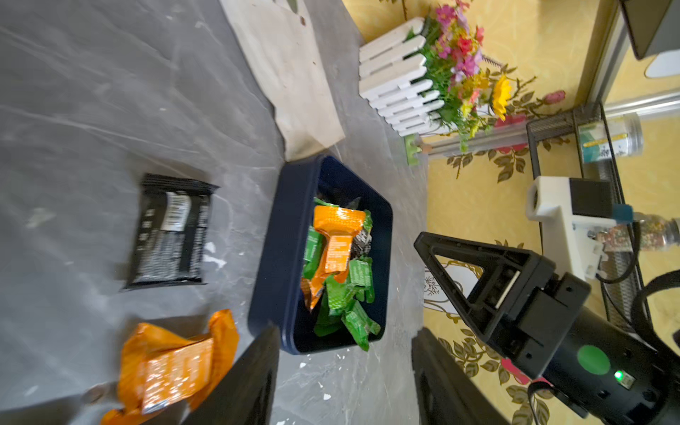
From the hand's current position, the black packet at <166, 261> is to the left.
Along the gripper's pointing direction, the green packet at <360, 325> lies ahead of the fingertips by 0.13 meters.
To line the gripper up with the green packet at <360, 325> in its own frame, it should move 0.02 meters right and 0.16 meters down.
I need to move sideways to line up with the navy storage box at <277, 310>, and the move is 0.06 meters left.
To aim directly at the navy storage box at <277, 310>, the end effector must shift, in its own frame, down.
